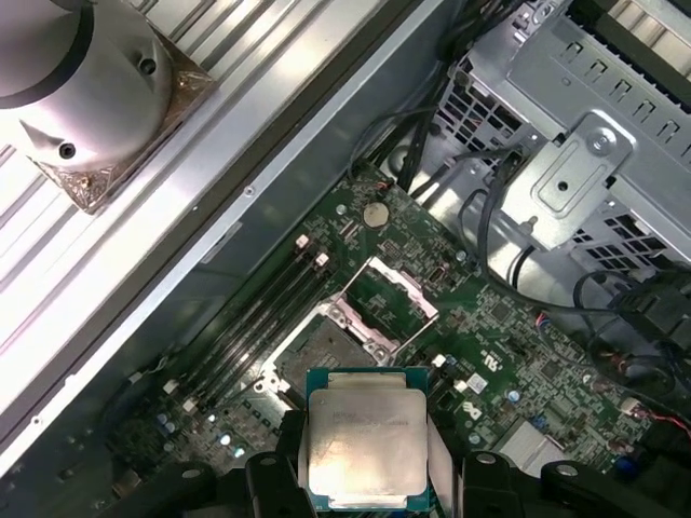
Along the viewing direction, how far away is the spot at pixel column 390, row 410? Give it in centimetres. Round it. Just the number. 15
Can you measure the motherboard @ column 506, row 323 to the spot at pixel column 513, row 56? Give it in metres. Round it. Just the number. 0.19
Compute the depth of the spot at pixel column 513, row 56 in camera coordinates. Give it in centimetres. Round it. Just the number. 26
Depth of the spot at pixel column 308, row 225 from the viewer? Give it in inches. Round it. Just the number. 13
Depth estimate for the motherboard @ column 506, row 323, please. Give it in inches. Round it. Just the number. 13
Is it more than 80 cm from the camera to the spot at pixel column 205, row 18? no
